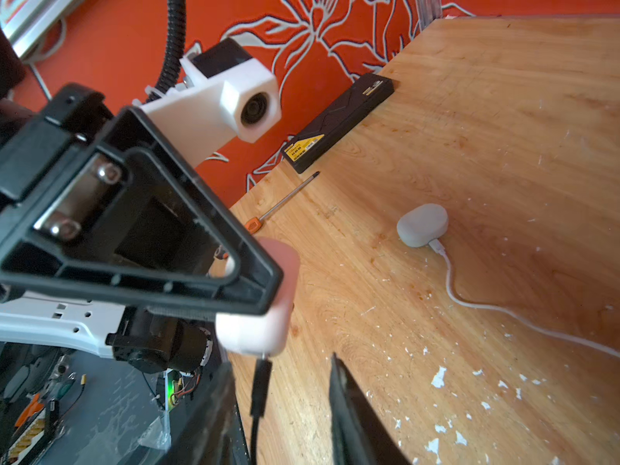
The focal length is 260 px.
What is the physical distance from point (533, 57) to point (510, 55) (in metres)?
0.034

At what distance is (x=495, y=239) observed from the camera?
321 mm

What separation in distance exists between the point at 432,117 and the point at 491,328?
1.082ft

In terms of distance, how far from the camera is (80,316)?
0.280m

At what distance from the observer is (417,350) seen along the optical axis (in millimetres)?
296

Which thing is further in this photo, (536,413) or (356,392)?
(536,413)

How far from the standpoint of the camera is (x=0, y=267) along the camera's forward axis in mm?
68

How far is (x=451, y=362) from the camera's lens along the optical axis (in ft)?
0.913

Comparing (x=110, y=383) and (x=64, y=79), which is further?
(x=110, y=383)

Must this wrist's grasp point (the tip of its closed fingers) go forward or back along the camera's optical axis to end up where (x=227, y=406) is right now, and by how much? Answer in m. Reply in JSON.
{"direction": "back", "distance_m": 0.018}

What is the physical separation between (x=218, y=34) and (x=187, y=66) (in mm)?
470

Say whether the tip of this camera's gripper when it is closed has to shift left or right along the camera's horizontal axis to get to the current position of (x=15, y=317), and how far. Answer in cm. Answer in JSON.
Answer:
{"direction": "left", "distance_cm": 30.6}

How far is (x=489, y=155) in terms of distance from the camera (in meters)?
0.380

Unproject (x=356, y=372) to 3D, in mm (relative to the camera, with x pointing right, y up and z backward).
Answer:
(51, -150, -309)

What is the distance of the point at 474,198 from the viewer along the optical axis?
357 millimetres

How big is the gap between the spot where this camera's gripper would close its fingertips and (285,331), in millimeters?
14

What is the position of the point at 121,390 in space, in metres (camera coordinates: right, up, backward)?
(-0.356, -0.277, -0.458)

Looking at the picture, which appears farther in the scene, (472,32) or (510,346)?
(472,32)

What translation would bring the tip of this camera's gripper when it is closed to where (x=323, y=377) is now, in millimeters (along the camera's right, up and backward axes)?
(24, -115, -225)

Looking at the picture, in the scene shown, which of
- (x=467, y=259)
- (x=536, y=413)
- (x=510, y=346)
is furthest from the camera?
(x=467, y=259)

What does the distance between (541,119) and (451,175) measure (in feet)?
0.403

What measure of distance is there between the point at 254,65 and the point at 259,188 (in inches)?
19.43

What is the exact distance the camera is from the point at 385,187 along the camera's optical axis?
16.91 inches

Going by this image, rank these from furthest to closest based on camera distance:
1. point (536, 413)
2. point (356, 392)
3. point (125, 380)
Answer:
point (125, 380) → point (536, 413) → point (356, 392)

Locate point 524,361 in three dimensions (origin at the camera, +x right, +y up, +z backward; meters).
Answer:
(0.190, -0.107, -0.257)

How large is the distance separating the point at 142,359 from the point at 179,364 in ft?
0.250

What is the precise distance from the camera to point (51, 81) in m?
0.384
